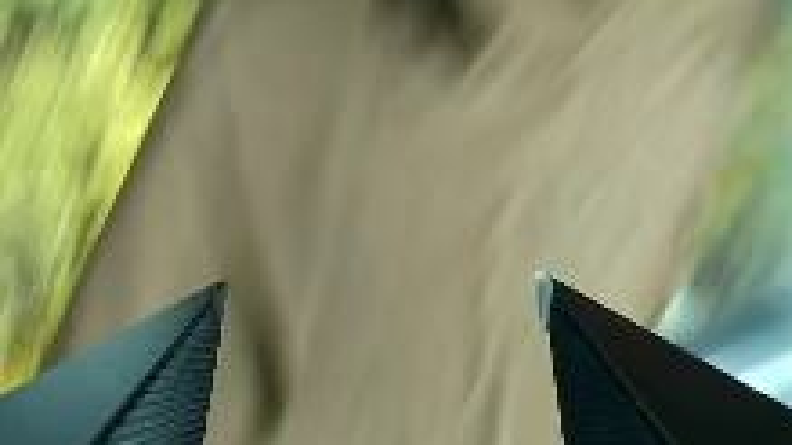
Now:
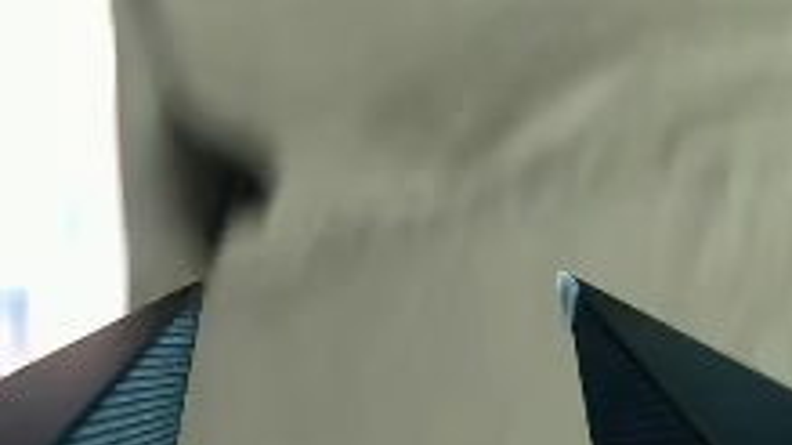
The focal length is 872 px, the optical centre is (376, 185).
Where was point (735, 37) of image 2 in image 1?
out of view
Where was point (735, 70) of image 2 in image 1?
out of view
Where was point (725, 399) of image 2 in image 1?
on the gripper
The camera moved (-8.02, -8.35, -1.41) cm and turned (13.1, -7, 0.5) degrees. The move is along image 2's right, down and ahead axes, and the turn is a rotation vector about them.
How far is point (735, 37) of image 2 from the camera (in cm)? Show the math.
Same point in image 1: out of view, so can't triangulate
Estimated depth: about 34.1 cm
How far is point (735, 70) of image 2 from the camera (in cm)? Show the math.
Same point in image 1: out of view, so can't triangulate
Estimated depth: about 34.3 cm
